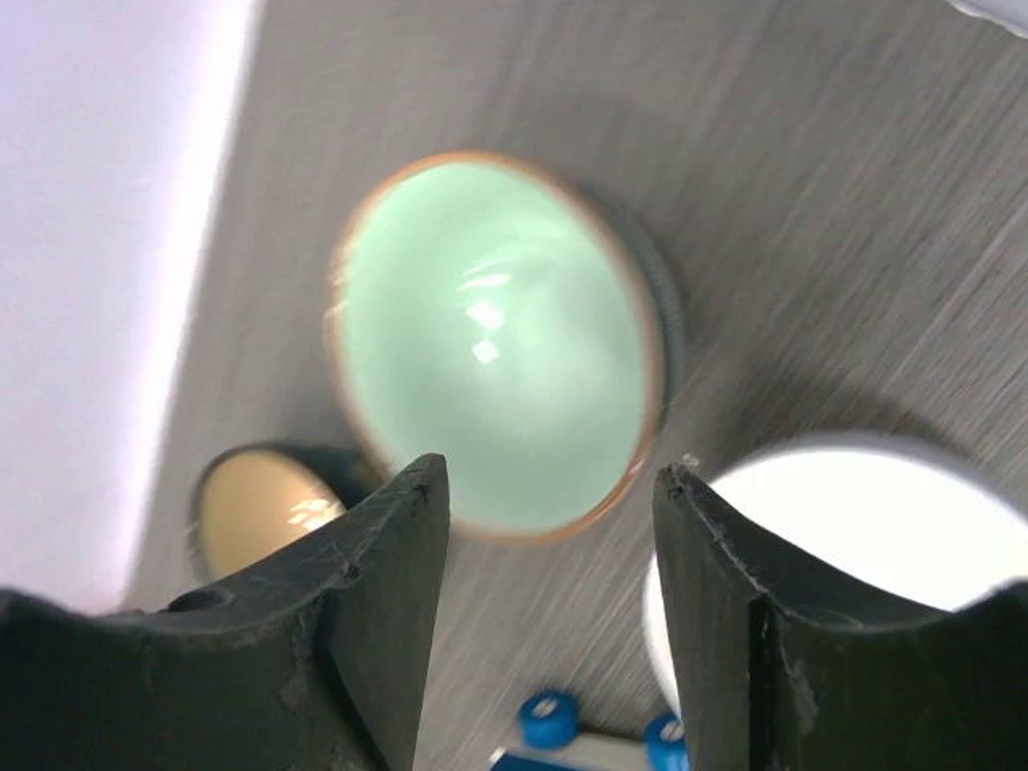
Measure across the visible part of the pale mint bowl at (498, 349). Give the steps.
Physical span ~ 11.8 cm
Opposite edges: (346, 230), (645, 456)
Span in the image = sqrt((645 - 346)**2 + (456 - 230)**2) = 375 px
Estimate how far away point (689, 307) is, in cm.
25.9
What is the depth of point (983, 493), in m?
0.167
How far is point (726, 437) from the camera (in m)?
0.263
